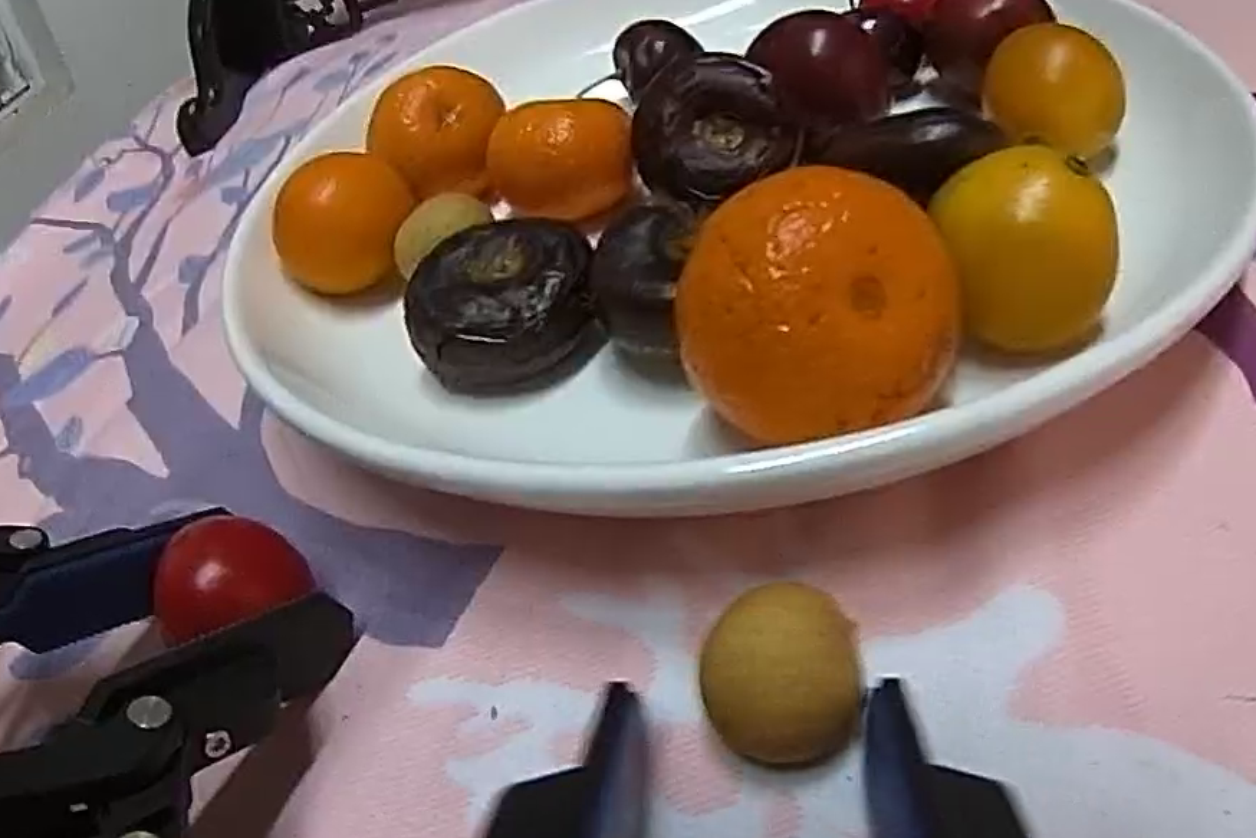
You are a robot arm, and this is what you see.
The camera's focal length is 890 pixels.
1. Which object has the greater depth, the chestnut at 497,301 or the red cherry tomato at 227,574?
the chestnut
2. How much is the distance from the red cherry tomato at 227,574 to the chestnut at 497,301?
2.9 inches
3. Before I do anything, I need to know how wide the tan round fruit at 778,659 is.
0.9 inches
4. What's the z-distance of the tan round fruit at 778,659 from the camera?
4.7 inches
